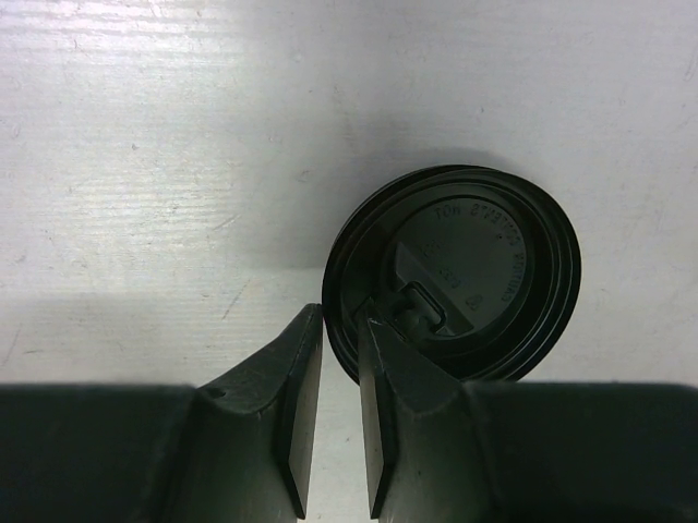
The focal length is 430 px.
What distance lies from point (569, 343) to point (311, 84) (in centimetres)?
17.4

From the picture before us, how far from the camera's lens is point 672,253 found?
193mm

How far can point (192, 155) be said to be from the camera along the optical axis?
0.460 feet

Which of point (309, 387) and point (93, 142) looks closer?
point (309, 387)

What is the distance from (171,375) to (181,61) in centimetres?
12.5

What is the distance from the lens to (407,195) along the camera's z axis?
0.500ft

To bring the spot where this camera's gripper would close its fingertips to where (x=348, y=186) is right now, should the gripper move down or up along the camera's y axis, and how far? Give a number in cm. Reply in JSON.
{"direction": "up", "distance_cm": 4.5}

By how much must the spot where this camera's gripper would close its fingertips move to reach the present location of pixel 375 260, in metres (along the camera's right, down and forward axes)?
(0.014, -0.018, 0.010)

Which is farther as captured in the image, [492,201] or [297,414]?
[492,201]

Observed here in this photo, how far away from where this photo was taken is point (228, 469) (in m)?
0.05

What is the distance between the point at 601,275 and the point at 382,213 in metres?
0.11

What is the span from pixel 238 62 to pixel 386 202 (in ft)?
0.21

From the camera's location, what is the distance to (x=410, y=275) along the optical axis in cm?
16.2

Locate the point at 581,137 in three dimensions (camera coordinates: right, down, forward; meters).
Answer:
(0.087, -0.045, 0.158)

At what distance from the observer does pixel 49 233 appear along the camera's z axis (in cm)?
14.5

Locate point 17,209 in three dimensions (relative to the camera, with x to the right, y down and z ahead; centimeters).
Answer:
(-10.8, -1.7, 14.0)

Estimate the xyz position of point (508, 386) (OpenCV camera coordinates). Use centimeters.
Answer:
(1.3, 1.0, 3.4)

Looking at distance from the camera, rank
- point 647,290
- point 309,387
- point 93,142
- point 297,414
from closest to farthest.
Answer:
1. point 297,414
2. point 309,387
3. point 93,142
4. point 647,290

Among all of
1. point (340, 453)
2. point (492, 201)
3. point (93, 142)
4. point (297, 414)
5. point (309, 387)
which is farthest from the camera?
point (340, 453)

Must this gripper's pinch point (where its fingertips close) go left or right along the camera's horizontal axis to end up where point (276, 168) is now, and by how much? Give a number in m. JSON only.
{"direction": "left", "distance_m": 0.021}

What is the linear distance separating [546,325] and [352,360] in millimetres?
76

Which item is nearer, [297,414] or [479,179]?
[297,414]

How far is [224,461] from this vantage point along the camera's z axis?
0.144ft

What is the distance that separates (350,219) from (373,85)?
0.05 metres

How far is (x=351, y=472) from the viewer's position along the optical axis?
9.27 inches

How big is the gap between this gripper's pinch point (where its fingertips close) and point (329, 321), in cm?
1.1

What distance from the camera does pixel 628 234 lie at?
0.18 meters
